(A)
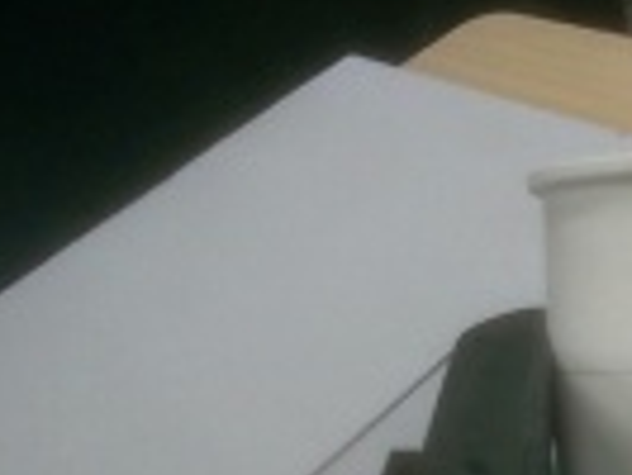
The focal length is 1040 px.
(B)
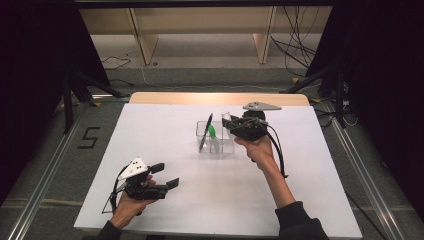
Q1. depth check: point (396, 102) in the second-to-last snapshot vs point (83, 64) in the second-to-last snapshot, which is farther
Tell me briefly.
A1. Point (83, 64) in the second-to-last snapshot is more distant.

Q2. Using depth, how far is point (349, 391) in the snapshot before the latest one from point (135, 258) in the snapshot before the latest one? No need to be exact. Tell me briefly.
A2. They're about 162 millimetres apart.

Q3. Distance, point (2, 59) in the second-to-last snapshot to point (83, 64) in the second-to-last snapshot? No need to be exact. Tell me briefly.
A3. Straight line: 67 millimetres.

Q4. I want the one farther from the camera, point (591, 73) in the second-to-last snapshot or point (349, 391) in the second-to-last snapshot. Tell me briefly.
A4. The more distant is point (591, 73) in the second-to-last snapshot.

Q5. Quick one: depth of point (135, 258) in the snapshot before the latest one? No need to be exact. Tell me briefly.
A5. Estimated at 501 millimetres.

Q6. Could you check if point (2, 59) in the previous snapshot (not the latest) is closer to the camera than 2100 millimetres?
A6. Yes.

